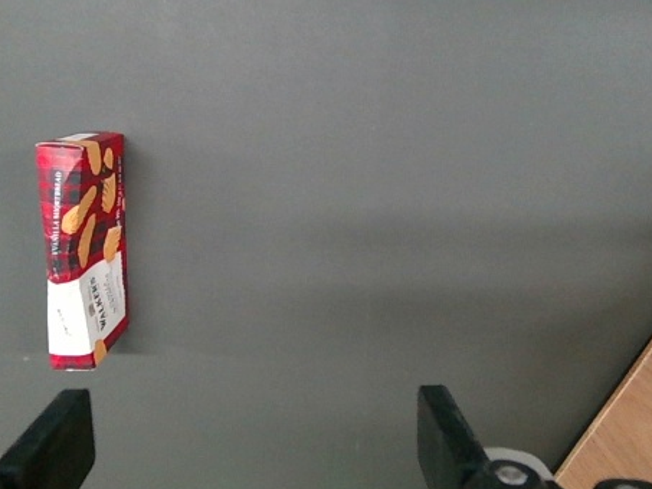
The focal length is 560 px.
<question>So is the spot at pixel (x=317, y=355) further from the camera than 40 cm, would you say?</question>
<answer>Yes</answer>
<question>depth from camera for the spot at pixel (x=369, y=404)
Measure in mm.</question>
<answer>623 mm</answer>
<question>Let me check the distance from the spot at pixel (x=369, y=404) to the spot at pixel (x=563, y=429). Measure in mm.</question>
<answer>221 mm</answer>
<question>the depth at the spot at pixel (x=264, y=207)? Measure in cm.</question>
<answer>54.9 cm</answer>
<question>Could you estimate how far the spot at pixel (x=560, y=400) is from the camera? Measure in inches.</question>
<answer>25.1 in</answer>
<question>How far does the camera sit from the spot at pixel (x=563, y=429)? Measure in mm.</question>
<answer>648 mm</answer>
